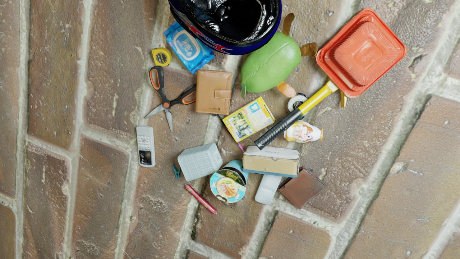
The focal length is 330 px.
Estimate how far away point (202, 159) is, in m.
1.018
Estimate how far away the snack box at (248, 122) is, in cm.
100.2
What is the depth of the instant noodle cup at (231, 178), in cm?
103.0
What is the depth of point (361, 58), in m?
0.786
